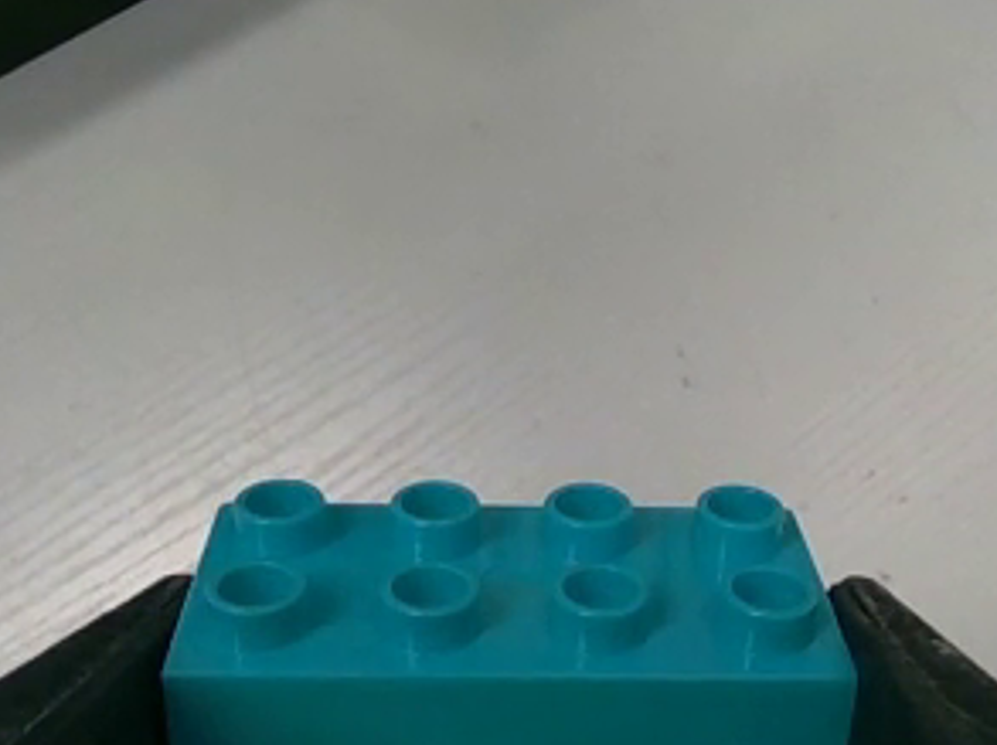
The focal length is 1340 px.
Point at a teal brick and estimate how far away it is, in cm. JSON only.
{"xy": [433, 661], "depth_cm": 11.9}
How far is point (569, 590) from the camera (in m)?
0.126
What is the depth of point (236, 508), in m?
0.134
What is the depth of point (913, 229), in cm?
34.1
